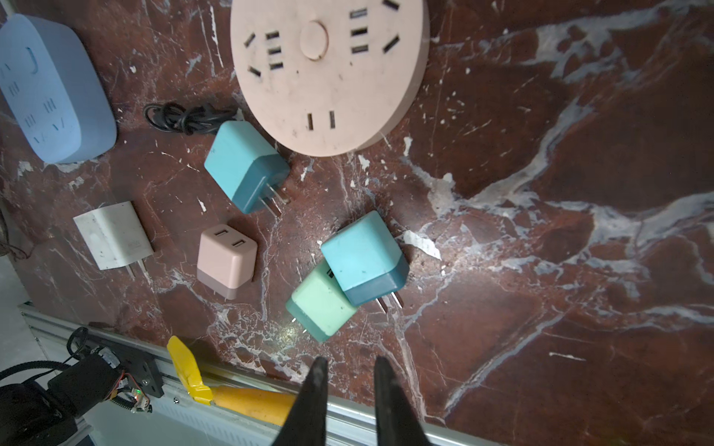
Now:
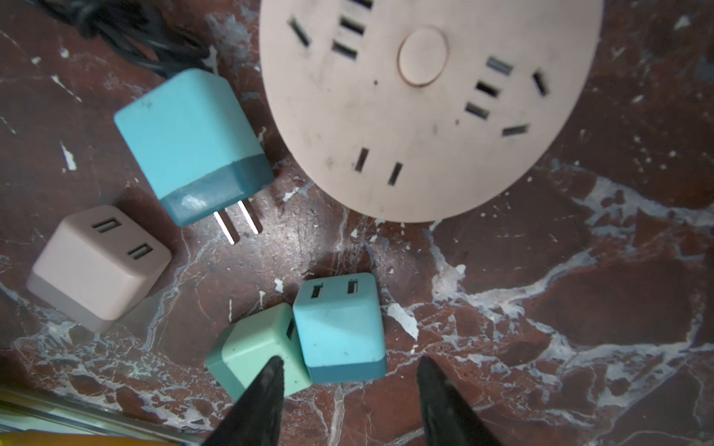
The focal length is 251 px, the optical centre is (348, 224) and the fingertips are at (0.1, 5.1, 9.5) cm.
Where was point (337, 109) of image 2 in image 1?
[285, 99]
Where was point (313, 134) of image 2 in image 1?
[280, 121]
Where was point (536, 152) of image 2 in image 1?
[415, 48]
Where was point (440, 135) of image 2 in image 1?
[345, 78]
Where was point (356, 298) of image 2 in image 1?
[354, 225]
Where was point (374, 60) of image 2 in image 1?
[291, 60]
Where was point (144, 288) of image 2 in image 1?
[246, 266]
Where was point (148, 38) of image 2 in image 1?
[207, 118]
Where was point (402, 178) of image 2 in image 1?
[337, 119]
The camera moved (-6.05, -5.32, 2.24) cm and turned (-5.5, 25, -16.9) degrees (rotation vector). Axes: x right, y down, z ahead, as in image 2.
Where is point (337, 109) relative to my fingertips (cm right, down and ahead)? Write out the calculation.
Same point in image 1: (285, 99)
Lens distortion: small
Corrected for the turn = (285, 99) rotated by (5.5, -25, 16.9) degrees = (197, 1)
Parallax in x = 197 - 337 = -140 px
Pixels from centre = 197 - 348 = -151 px
Depth = (focal length * move right - pixels from centre * move ahead) / parallax = (251 * (-6.05) - (-151) * 2.24) / (-140) = (-1518.55 - (-338.24)) / (-140) = -1180.31 / (-140) = 8.4 cm
Right of the camera ≈ -0.4 cm
Down from the camera ≈ -3.6 cm
Offset = (right, down, depth) - fingertips = (-0.4, -3.6, 8.4) - (0.1, 5.1, 9.5) = (-0.5, -8.7, -1.1) cm
Is that point where the fingertips would close? no
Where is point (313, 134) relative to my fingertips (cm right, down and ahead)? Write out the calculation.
Same point in image 1: (280, 121)
Lens distortion: small
Corrected for the turn = (280, 121) rotated by (5.5, -25, 16.9) degrees = (182, 24)
Parallax in x = 182 - 313 = -131 px
Pixels from centre = 182 - 348 = -166 px
Depth = (focal length * move right - pixels from centre * move ahead) / parallax = (251 * (-6.05) - (-166) * 2.24) / (-131) = (-1518.55 - (-371.84)) / (-131) = -1146.71 / (-131) = 8.8 cm
Right of the camera ≈ -1.2 cm
Down from the camera ≈ -2.9 cm
Offset = (right, down, depth) - fingertips = (-1.2, -2.9, 8.8) - (0.1, 5.1, 9.5) = (-1.3, -8.0, -0.7) cm
Is that point where the fingertips would close? no
